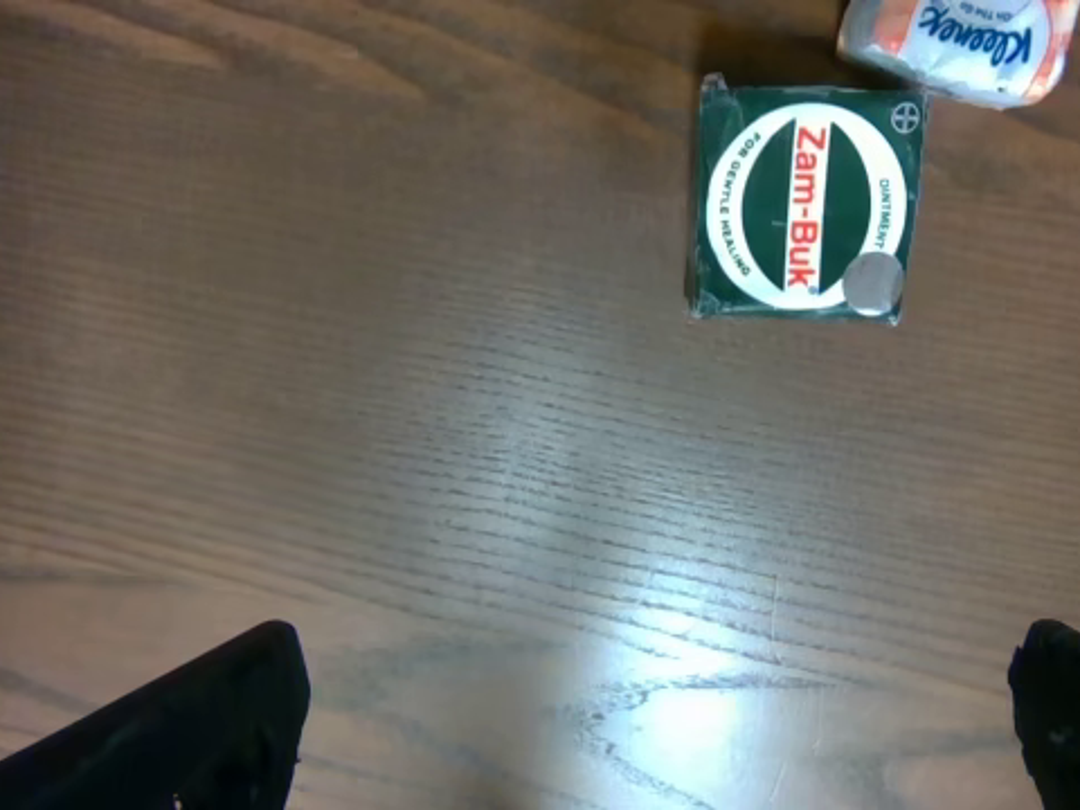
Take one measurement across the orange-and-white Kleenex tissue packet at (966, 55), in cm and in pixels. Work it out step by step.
Real span ~ 5.6 cm
Edges: (840, 55), (1067, 55)
Span in pixels = 1067 - 840 = 227 px
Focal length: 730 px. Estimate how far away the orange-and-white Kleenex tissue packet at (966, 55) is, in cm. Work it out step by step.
Depth = focal length * real span / span in pixels = 730 * 5.6 / 227 = 18.0 cm
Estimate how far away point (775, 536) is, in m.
0.255
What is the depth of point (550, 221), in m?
0.228
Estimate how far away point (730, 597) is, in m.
0.262
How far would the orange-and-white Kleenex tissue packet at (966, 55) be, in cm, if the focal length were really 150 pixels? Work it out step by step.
Depth = focal length * real span / span in pixels = 150 * 5.6 / 227 = 3.7 cm
